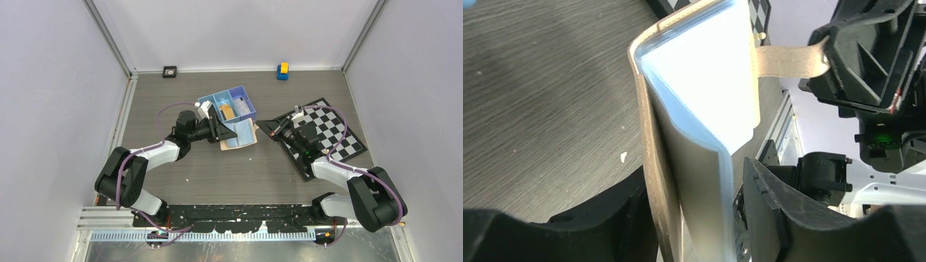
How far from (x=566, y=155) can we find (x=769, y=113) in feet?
1.590

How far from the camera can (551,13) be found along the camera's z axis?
233mm

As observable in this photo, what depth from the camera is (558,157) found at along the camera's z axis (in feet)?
0.761

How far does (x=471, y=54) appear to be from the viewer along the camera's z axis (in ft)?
0.615

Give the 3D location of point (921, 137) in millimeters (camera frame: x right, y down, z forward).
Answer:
(239, 7, 305)

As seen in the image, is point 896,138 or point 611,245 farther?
point 896,138

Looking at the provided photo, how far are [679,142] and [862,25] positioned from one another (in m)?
0.158

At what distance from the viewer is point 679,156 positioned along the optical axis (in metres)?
0.105

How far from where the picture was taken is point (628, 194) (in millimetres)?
94

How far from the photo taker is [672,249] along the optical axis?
0.090 meters

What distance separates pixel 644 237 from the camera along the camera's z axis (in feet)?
0.295

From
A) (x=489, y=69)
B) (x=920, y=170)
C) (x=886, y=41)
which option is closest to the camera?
(x=489, y=69)

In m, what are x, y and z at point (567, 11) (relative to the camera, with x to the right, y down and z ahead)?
(-0.102, -0.096, 0.245)

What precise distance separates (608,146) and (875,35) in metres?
0.232

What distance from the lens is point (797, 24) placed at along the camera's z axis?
66.2 cm

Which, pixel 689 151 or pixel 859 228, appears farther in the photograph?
pixel 689 151

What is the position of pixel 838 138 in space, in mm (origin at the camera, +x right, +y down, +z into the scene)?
(383, 21, 783)

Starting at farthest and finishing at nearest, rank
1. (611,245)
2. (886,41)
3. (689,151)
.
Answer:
1. (886,41)
2. (689,151)
3. (611,245)

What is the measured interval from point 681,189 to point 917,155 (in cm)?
32.2

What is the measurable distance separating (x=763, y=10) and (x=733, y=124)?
1.578 feet

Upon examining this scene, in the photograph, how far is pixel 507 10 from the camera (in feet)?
0.676

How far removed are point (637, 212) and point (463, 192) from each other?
0.504 feet

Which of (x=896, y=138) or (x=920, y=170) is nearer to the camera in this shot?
(x=896, y=138)
